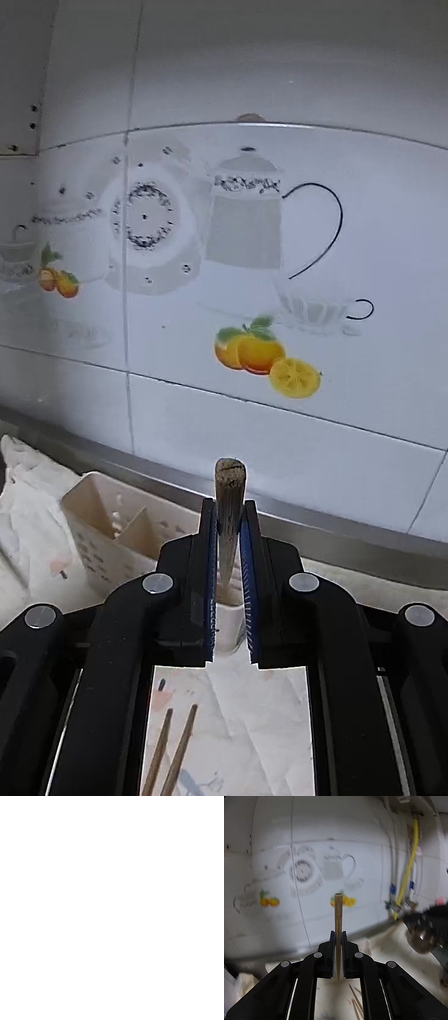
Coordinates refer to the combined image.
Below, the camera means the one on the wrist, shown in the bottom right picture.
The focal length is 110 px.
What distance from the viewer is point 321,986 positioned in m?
0.321

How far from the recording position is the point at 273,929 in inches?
12.16

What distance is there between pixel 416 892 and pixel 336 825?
23.25 inches

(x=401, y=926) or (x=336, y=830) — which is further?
(x=401, y=926)

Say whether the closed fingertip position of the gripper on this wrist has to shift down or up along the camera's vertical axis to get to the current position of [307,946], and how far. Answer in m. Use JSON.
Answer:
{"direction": "down", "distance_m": 0.114}

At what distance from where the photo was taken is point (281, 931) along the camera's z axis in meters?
0.324

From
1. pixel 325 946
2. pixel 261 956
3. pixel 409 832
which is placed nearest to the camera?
pixel 325 946

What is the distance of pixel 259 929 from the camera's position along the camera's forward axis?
0.288 metres

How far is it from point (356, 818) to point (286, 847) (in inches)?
10.12

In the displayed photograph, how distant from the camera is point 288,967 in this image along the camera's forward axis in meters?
0.062

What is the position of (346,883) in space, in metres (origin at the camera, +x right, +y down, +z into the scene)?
(0.035, -0.083, 0.347)

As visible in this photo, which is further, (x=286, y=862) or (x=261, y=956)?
(x=261, y=956)

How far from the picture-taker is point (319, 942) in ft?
1.312

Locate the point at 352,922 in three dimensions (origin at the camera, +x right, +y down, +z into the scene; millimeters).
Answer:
(64, 60, 423)

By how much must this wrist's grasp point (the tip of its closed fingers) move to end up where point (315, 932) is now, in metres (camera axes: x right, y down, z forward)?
(-0.076, 0.055, 0.246)

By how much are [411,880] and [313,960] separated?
561 millimetres

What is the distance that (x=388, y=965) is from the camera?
0.205 ft

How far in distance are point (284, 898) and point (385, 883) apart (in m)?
0.395

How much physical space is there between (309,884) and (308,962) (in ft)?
0.870

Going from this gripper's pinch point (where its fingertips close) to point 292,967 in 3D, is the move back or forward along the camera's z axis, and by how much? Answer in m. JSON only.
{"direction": "back", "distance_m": 0.064}

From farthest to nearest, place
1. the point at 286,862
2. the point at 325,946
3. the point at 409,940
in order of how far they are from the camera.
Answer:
the point at 409,940, the point at 286,862, the point at 325,946

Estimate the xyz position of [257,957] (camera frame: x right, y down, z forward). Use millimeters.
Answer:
(-320, 200, 305)

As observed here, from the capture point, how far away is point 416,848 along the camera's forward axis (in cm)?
29.5

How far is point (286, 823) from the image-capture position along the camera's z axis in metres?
0.204

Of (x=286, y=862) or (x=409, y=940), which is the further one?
(x=409, y=940)

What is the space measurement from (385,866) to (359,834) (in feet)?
0.556

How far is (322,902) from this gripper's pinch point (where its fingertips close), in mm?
222
